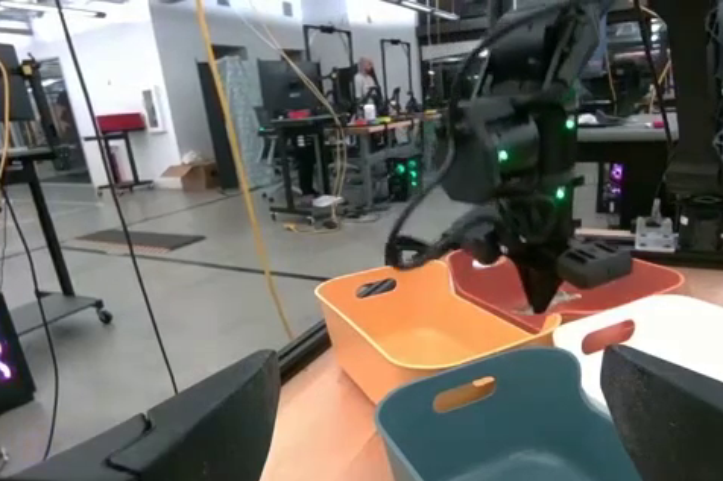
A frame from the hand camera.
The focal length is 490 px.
Operator: For a student exercise: find the displacement, in the gripper frame, from the fingertips to the teal bin seen at (517,477).
Robot: right by 2.9 inches, down by 7.3 inches and forward by 6.7 inches
Operator: find the forward offset of the orange bin seen at (409,331) from the fingertips along the approach axis
Robot: 15.5 inches
